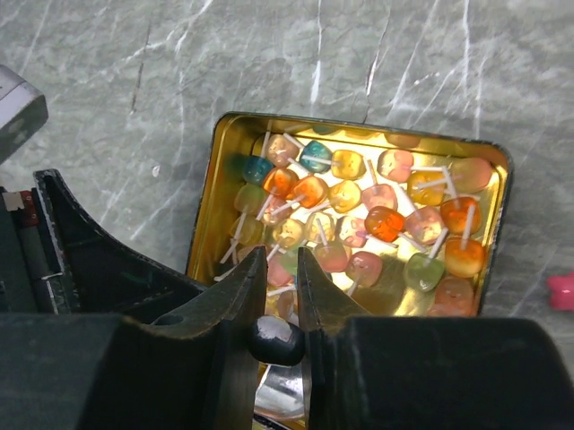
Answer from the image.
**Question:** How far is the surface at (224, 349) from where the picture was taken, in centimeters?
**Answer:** ~6.1 centimeters

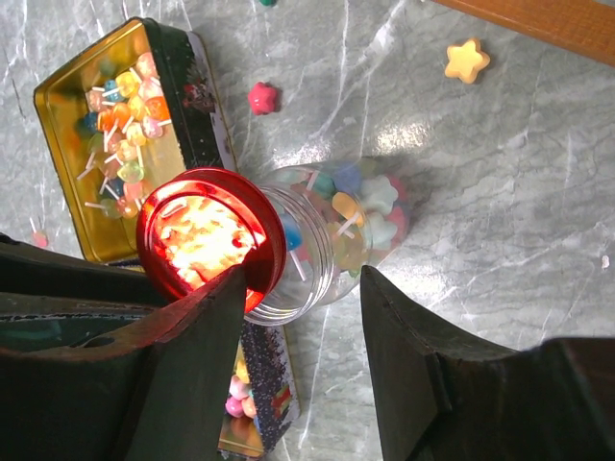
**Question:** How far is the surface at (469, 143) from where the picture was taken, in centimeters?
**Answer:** ~22.9 centimeters

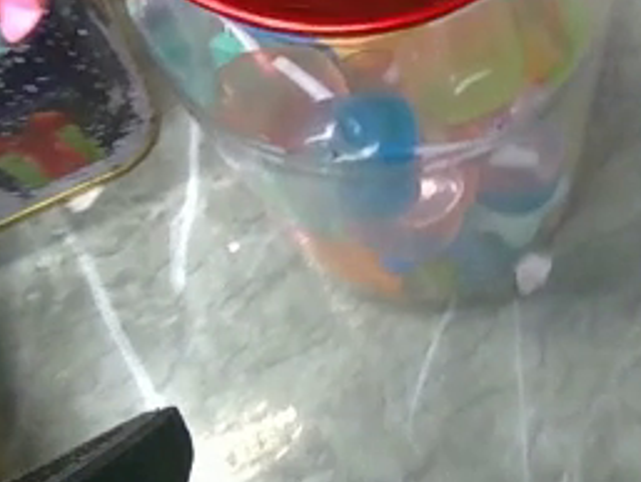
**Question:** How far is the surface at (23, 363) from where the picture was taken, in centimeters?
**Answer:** ~23.5 centimeters

